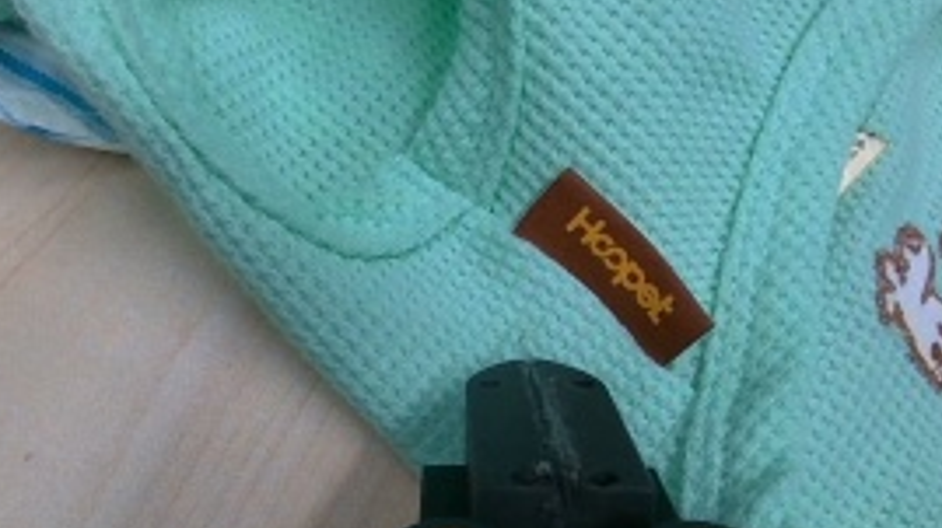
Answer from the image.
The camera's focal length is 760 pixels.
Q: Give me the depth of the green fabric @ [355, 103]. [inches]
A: 4.0 in
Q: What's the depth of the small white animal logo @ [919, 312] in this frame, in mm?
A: 106 mm
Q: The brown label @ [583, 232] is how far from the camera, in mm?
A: 97 mm
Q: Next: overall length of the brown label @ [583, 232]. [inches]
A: 1.1 in
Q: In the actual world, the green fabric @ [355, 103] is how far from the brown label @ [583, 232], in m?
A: 0.035 m
